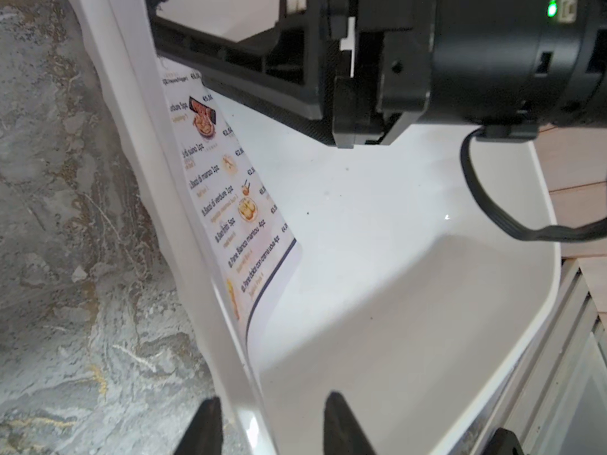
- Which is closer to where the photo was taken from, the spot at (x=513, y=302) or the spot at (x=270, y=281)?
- The spot at (x=270, y=281).
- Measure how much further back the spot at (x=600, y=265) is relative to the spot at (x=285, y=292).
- Approximately 8.7 inches.
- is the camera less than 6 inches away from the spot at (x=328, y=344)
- No.
